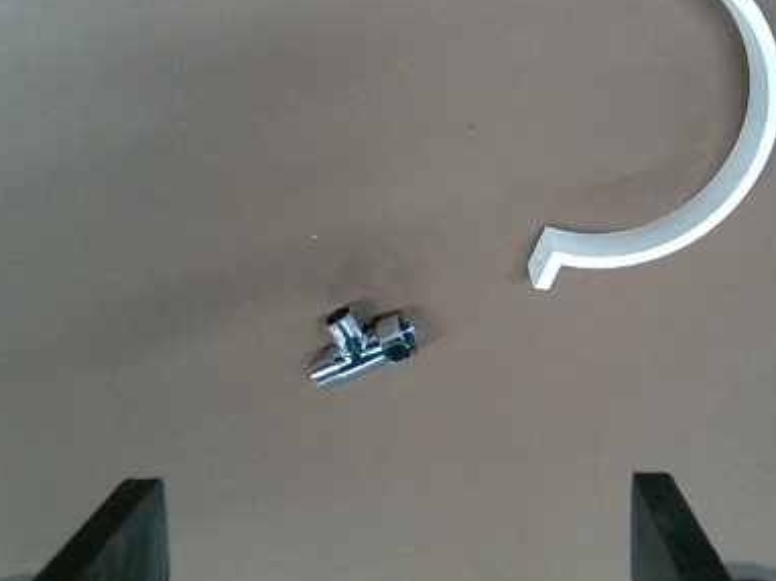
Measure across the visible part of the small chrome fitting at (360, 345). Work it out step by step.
Actual size: about 3.8 cm
Edge pixels: (347, 305), (368, 369)
Size in the image = sqrt((368 - 347)^2 + (369 - 305)^2) = 67 px
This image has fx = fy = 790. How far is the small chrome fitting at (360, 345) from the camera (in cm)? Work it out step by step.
Depth = focal length * actual size / size in the image = 790 * 3.8 / 67 = 44.8 cm
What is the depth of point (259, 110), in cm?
38.1
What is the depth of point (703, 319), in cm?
43.2
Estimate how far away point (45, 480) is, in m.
0.460
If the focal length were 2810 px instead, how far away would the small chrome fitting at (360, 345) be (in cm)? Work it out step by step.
Depth = focal length * actual size / size in the image = 2810 * 3.8 / 67 = 159.4 cm
